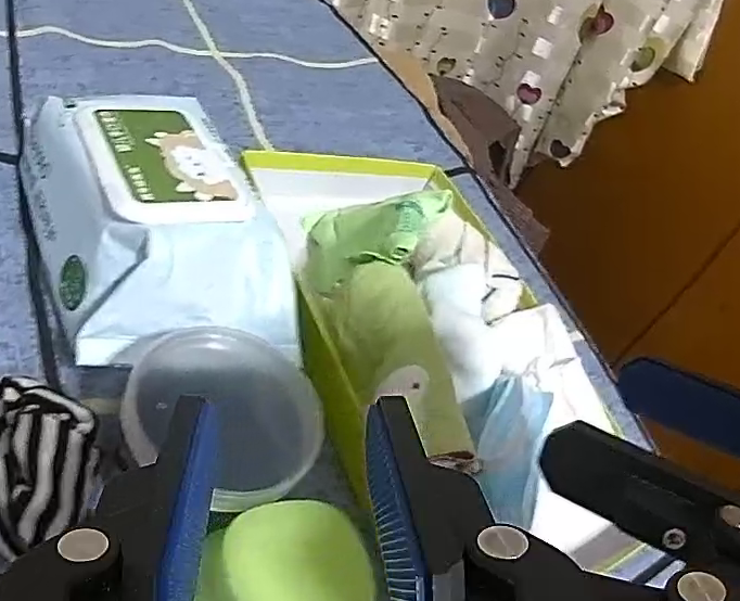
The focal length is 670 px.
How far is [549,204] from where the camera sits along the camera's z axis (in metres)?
1.232

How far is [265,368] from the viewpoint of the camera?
0.802ft

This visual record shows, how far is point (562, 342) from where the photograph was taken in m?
0.372

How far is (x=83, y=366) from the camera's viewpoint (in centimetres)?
26.9

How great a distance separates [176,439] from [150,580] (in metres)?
0.033

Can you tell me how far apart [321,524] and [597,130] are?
3.560 ft

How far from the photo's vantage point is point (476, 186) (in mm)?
506

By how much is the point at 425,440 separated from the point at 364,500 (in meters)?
0.046

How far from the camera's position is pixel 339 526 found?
21.2cm

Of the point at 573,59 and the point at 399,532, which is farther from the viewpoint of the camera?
the point at 573,59

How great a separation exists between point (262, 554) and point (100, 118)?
21.0cm

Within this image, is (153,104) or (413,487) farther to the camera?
(153,104)

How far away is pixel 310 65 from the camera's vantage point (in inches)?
21.56

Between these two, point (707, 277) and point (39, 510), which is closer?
point (39, 510)

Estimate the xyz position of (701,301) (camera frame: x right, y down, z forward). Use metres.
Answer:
(0.558, 0.010, 1.025)

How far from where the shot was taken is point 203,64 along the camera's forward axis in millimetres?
479

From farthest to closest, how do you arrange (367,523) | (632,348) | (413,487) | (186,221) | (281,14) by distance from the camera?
(632,348), (281,14), (367,523), (186,221), (413,487)

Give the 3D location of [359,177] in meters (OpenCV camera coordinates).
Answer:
(-0.006, -0.079, 0.428)

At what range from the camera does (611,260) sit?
3.777 feet

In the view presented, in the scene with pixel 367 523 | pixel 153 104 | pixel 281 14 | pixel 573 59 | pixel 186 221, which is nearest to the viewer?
pixel 186 221

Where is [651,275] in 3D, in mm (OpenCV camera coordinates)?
(493, -37, 1094)

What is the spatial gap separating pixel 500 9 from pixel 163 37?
65.0cm

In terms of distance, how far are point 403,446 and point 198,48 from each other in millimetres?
469
